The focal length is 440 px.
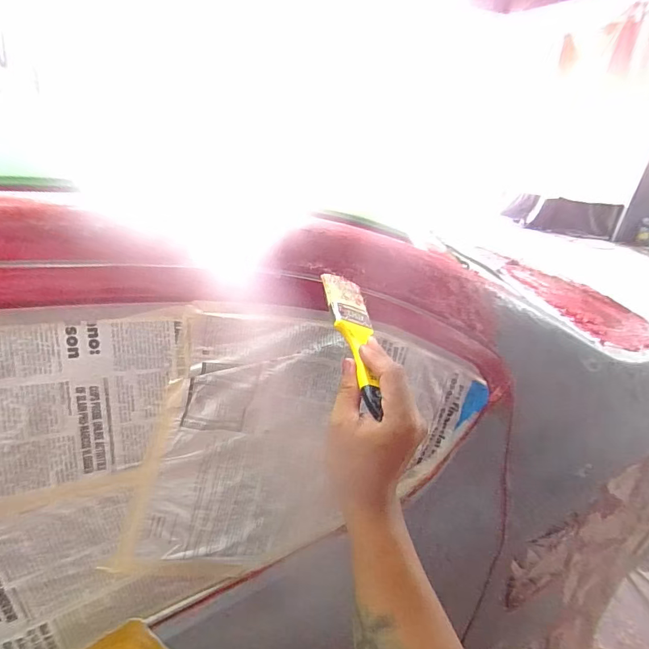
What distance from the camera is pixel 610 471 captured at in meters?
0.84

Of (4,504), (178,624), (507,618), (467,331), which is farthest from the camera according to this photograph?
(507,618)

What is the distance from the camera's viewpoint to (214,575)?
458 millimetres

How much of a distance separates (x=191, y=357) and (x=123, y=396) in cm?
7.4

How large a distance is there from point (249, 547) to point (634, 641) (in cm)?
198.7

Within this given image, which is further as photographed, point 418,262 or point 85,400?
point 418,262

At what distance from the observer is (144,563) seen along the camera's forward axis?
0.42 meters

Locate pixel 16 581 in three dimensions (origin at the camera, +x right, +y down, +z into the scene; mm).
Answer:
(-276, 231, 356)

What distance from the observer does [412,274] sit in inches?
22.94

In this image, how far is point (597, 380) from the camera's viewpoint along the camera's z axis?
0.84m

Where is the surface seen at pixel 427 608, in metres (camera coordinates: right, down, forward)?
(0.086, 0.239, 0.351)

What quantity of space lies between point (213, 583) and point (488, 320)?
512 mm

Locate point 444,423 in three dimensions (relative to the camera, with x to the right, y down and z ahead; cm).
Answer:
(16.9, 14.3, 62.6)

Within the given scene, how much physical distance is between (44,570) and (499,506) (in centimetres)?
62.5

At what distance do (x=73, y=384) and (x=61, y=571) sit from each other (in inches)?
7.06

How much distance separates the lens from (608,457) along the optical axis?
83.7 cm

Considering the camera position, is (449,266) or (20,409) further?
(449,266)

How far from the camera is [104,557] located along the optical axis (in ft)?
1.30

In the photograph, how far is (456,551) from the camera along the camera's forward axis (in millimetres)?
684

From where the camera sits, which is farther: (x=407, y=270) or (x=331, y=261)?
(x=407, y=270)

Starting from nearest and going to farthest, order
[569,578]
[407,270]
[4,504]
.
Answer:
[4,504] < [407,270] < [569,578]

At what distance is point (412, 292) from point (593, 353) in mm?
476

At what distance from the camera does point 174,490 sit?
0.42 meters
